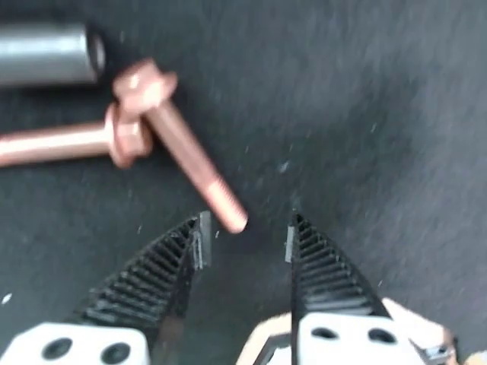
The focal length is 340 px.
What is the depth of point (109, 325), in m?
0.08
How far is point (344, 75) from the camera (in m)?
0.13
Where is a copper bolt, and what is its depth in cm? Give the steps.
Location: (124, 138)
Edge pixels: (7, 134), (151, 136)
Span in the image = √((151 − 7)² + (136 − 134)²) = 144 px
Physical span ≈ 5.8 cm
Depth = focal length × physical span ÷ span in the image = 340 × 5.8 ÷ 144 = 13.7 cm
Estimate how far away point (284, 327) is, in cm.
18.2
